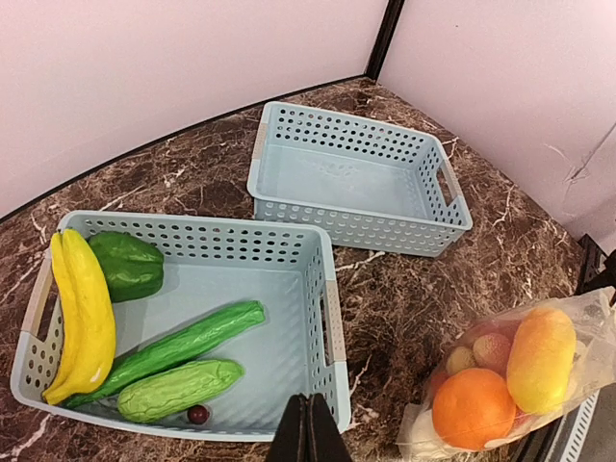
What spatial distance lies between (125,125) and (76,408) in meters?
0.417

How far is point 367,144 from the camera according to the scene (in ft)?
1.763

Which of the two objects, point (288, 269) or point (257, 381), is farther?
point (288, 269)

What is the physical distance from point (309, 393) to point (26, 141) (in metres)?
0.501

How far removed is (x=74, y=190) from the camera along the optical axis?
1.379ft

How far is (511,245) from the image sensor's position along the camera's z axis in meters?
0.513

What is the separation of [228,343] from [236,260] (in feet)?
0.319

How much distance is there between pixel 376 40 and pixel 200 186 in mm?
650

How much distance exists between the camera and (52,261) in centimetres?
25.4

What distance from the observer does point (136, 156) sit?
1.584 ft

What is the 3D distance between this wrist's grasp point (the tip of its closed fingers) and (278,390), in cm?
24.8

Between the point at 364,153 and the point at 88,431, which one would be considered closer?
the point at 88,431

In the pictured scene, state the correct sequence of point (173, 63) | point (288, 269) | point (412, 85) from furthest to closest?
point (412, 85) > point (173, 63) > point (288, 269)

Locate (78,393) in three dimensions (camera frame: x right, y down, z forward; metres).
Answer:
(-0.213, 0.154, 0.242)

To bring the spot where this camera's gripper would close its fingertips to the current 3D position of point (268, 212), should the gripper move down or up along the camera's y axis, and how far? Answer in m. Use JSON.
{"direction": "up", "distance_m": 0.078}

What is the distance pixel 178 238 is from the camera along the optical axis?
0.347 meters

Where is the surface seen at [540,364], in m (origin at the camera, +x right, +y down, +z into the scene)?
(0.171, 0.094, 0.179)

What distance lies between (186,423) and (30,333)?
0.560 ft

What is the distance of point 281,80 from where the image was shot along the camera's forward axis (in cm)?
65.1

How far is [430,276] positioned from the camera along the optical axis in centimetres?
43.8

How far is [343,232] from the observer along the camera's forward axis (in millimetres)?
412

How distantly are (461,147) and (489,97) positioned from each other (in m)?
0.155

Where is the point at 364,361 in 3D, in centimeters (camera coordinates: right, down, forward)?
(7.3, 14.6, 35.1)

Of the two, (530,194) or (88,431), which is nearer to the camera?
(88,431)

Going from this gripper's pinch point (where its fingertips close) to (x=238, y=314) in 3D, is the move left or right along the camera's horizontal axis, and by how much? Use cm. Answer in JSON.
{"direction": "left", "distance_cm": 6.6}

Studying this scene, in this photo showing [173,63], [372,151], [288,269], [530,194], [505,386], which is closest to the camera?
[505,386]

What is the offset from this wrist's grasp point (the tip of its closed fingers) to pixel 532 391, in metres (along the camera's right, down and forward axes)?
(0.162, 0.058, 0.082)
